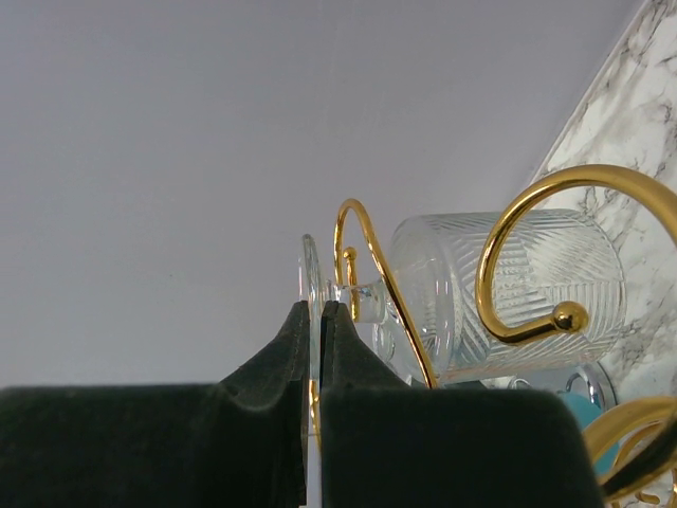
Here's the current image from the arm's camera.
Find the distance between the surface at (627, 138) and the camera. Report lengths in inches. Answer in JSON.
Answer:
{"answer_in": 16.7}
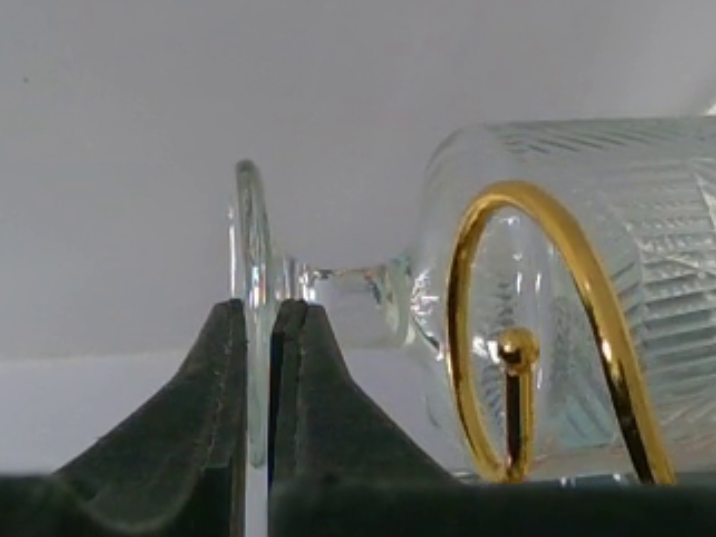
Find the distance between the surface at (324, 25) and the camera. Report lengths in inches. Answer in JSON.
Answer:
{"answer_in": 21.2}
